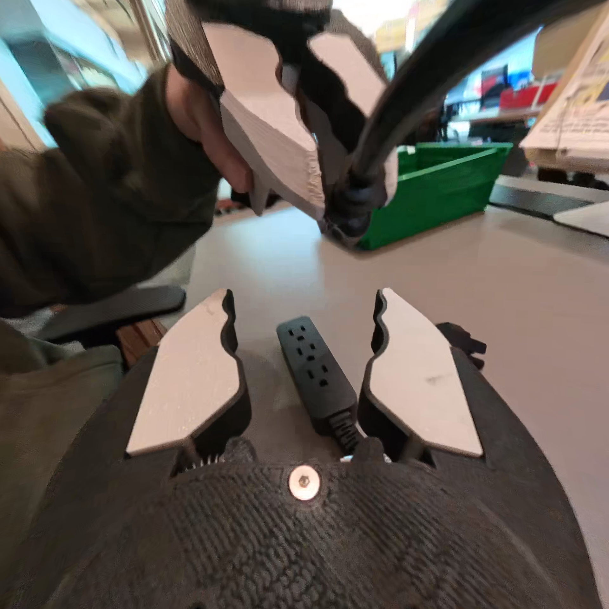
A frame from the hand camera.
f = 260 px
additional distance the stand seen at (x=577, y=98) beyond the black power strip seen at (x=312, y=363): 4.1 inches
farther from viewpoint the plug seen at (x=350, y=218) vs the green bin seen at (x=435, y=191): the green bin
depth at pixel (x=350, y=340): 10.5 inches
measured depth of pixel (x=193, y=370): 3.1 inches
